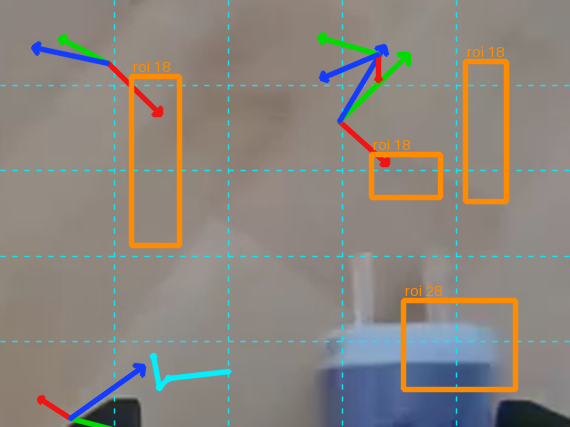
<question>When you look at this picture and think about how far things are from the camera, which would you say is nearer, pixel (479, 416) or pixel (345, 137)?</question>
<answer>Pixel (479, 416)</answer>
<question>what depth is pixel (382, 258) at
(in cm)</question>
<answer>15.6 centimeters</answer>
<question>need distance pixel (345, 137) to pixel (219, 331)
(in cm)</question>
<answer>4.9 centimeters</answer>
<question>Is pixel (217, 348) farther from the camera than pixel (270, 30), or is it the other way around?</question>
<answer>Pixel (270, 30)</answer>
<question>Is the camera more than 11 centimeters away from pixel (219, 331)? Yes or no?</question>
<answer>Yes</answer>
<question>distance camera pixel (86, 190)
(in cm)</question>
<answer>16.2 centimeters</answer>
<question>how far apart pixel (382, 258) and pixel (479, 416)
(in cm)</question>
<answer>4.5 centimeters</answer>
